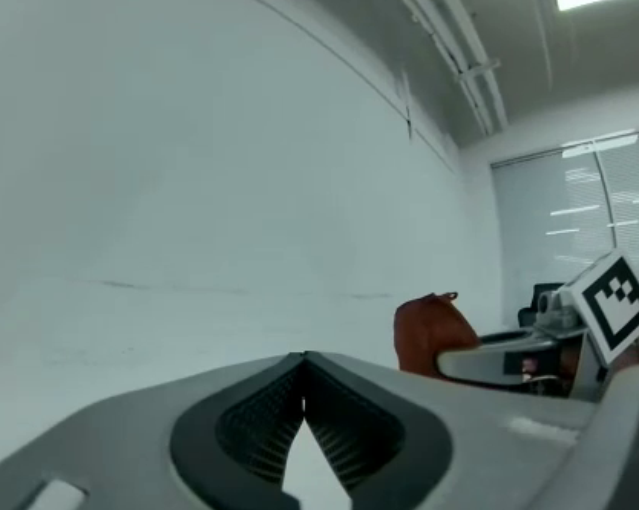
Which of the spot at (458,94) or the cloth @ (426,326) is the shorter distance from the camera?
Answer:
The cloth @ (426,326) is the nearer one.
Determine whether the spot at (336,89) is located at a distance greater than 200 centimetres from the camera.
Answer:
No.
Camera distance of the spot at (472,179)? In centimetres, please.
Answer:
Roughly 216.4 centimetres from the viewpoint.
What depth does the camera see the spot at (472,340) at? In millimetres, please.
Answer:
Around 195 millimetres.
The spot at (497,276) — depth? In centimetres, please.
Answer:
I'd say 190.0 centimetres.
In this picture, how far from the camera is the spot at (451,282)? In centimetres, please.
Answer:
The camera is 157.8 centimetres from the spot at (451,282).
